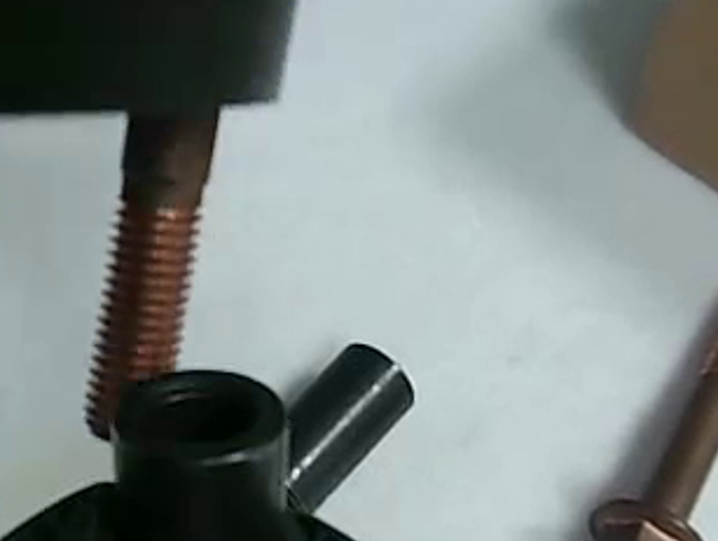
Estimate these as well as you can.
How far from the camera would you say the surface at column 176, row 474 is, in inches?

I'd say 4.3 in.

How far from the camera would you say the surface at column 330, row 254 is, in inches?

I'd say 9.4 in.

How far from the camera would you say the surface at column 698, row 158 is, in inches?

I'd say 10.0 in.

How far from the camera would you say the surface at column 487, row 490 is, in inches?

I'd say 8.2 in.

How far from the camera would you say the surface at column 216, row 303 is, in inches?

I'd say 9.1 in.

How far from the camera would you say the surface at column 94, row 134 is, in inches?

I'd say 10.1 in.

